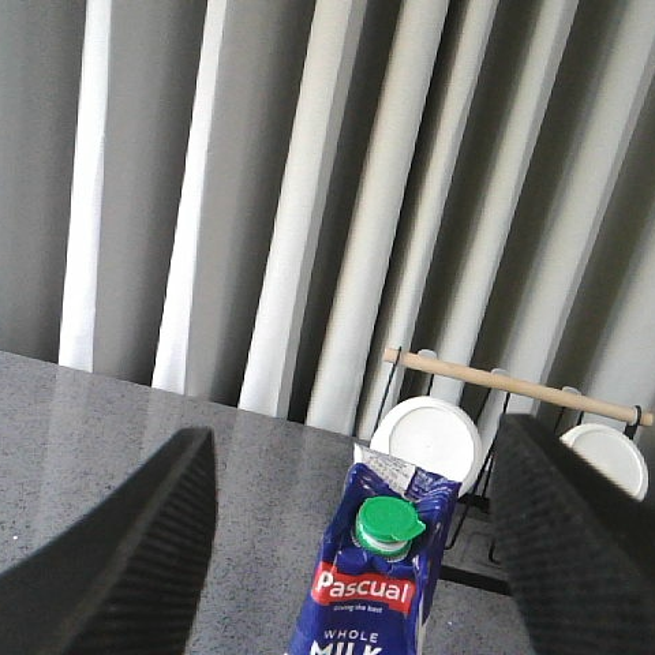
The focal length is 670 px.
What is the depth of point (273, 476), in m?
0.697
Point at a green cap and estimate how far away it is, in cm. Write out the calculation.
Pixel: (386, 524)
Opposite edges: (356, 518), (420, 534)
Apparent size = √((420 − 356)² + (534 − 518)²) = 66 px
Actual size ≈ 3.3 cm
Distance from the camera = focal length × actual size ÷ apparent size = 670 × 3.3 ÷ 66 = 33.5 cm
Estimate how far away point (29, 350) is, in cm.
84.9
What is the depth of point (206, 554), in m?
0.106
